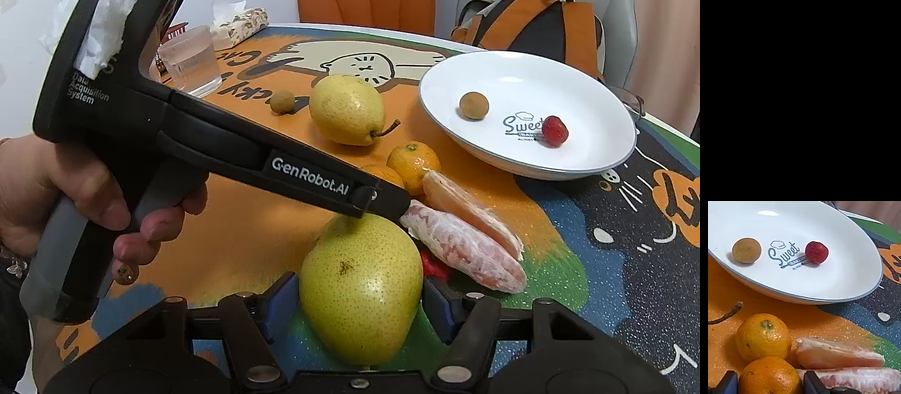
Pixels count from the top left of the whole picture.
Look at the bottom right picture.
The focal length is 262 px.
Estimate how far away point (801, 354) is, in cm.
18.1
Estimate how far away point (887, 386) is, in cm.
16.5
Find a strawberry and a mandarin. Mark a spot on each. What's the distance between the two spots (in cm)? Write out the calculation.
Strawberry: pixel (816, 253), depth ≈ 27.3 cm
Mandarin: pixel (770, 390), depth ≈ 14.6 cm
Offset across the image ≈ 12.1 cm
Depth offset = 27.3 - 14.6 = 12.7 cm
Distance = sqrt(offset across the image^2 + depth offset^2) = sqrt(12.1^2 + 12.7^2) = 17.5 cm
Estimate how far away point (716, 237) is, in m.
0.256
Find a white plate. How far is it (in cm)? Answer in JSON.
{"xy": [844, 229], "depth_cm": 31.7}
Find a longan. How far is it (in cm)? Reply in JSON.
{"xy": [746, 250], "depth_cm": 24.6}
